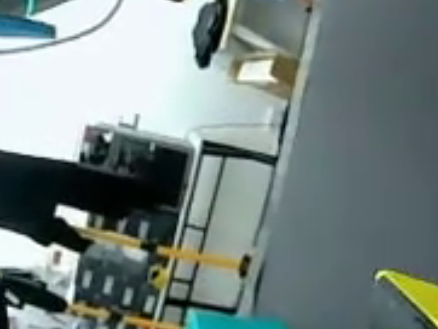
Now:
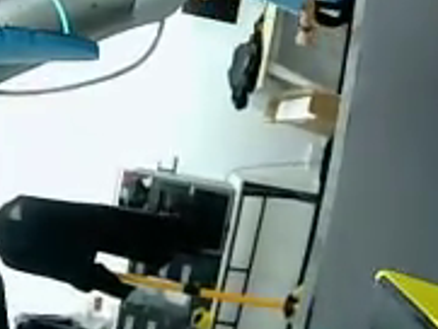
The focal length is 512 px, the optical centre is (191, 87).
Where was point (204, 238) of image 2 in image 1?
[162, 195]
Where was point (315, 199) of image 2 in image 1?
[272, 162]
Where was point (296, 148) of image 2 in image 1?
[256, 110]
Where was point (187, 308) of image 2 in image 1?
[144, 264]
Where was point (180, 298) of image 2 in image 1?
[137, 254]
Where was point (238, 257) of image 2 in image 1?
[195, 215]
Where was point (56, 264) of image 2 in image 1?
[17, 218]
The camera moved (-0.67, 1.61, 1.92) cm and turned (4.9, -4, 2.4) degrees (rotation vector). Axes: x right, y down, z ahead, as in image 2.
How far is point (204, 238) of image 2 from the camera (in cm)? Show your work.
Match in image 1: (162, 195)
Lens distortion: too large to triangulate
Depth ≈ 277.7 cm
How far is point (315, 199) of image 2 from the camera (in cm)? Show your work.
Match in image 1: (272, 162)
Lens distortion: too large to triangulate
Depth ≈ 323.1 cm
